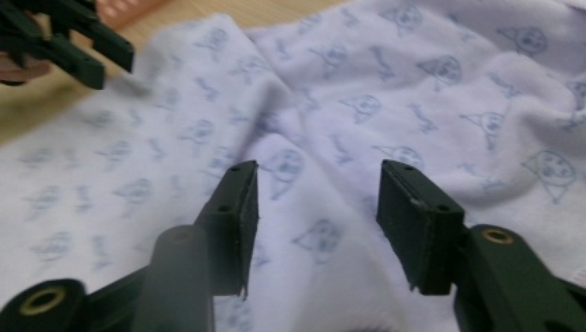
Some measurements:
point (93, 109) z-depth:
0.29 metres
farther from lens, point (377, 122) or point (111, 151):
point (111, 151)
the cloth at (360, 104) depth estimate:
0.22 metres
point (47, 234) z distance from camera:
0.21 metres
